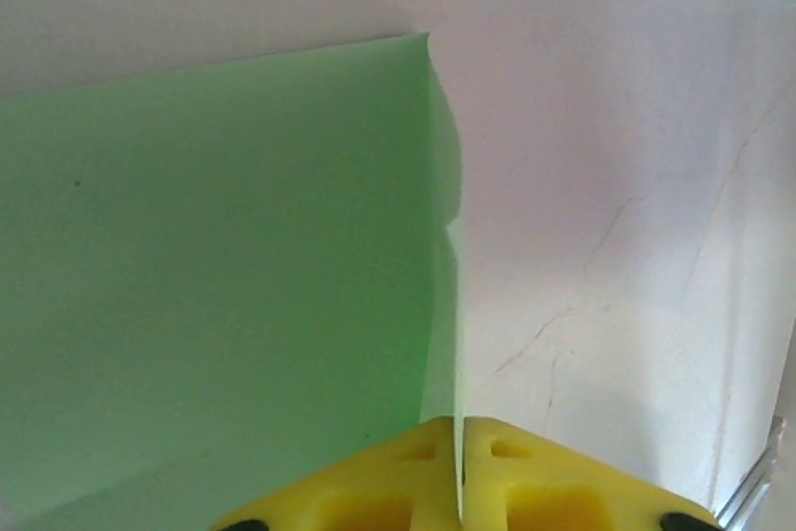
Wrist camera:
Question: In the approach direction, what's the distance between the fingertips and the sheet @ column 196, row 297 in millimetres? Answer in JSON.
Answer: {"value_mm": 26}

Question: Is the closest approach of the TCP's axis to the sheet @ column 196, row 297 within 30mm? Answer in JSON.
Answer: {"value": false}

